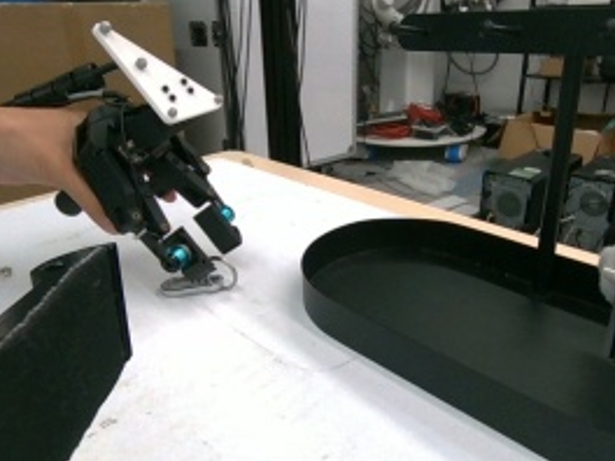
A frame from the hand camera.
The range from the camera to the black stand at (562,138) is 31.6 centimeters.
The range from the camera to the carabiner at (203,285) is 39.5 centimeters.
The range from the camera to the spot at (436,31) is 34.3 centimeters.
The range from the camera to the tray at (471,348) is 31.5 centimeters.
